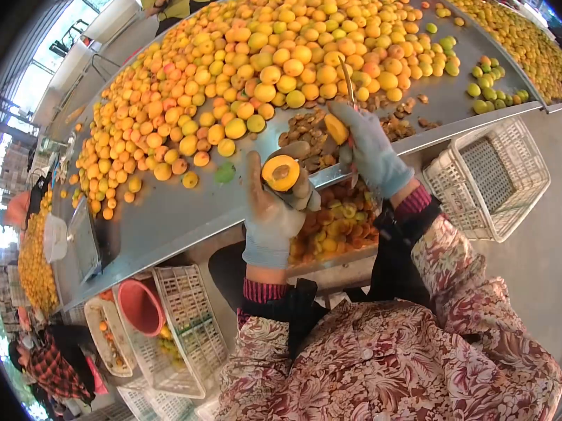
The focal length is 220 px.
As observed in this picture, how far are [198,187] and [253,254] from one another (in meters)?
0.289

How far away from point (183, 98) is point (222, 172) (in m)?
0.257

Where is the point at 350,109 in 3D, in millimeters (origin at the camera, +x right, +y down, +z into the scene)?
(84, -128, 240)

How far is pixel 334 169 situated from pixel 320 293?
629mm

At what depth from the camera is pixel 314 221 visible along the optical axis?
624mm

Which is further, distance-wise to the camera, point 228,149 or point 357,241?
point 357,241

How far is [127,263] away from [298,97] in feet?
2.752

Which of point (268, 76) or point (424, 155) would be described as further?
point (424, 155)

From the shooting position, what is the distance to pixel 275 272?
28.0cm

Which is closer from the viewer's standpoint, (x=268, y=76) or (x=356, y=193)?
(x=268, y=76)

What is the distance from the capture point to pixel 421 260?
0.234 meters

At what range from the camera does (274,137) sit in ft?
1.529

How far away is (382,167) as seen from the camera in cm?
23.9

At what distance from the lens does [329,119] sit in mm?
273

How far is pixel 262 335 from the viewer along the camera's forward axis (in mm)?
259

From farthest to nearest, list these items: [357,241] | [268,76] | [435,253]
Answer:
1. [357,241]
2. [268,76]
3. [435,253]

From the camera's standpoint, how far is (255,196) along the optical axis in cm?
25.6

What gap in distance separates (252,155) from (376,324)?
26.1 cm

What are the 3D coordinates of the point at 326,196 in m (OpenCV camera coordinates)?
(0.144, -0.044, 0.673)

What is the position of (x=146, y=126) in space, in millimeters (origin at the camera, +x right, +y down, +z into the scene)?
(-371, -234, 480)

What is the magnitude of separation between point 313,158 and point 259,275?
9.86 inches

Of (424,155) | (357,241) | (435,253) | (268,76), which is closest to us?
(435,253)

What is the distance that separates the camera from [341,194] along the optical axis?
27.78 inches
